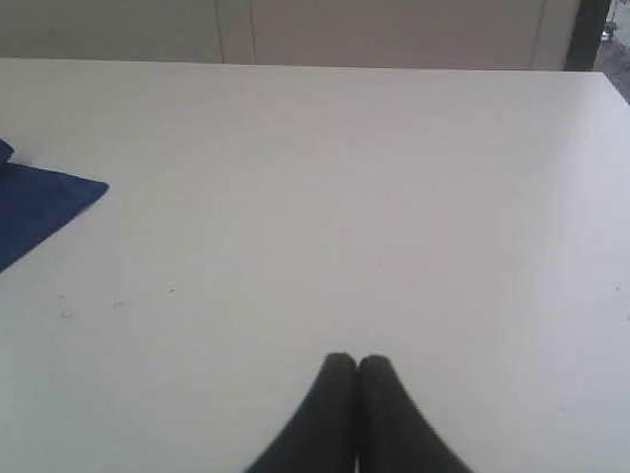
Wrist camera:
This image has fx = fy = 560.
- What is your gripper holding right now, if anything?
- Nothing
- You're trying to reach the blue towel at <33, 205>. Move left or right?
- left
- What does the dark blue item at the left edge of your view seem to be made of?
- Fabric, by the look of it
- Moving forward 50 cm along where it's aimed, does the hand stay short of the blue towel at <33, 205>? Return a boolean.
- false
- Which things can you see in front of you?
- A white tabletop, a dark blue item that looks like cloth, and dark gripper fingers
